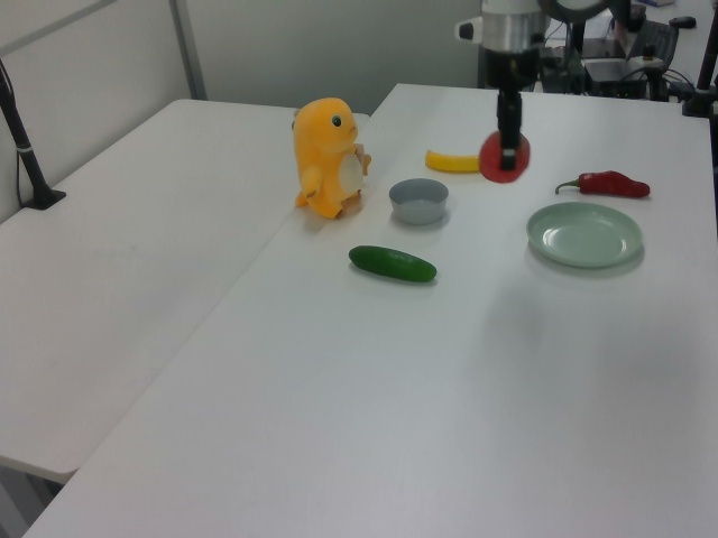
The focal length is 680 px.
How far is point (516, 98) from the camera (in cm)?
97.1
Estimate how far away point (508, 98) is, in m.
0.971
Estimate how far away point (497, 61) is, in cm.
95.3
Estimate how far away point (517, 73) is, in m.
0.953
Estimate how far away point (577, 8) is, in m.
0.803
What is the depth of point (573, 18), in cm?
82.1
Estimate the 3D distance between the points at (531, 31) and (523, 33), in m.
0.012
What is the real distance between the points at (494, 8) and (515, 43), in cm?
5.4
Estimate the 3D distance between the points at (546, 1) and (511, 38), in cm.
10.9
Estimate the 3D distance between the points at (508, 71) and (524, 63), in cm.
2.3
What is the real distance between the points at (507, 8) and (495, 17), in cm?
2.0
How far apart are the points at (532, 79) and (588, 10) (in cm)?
16.7
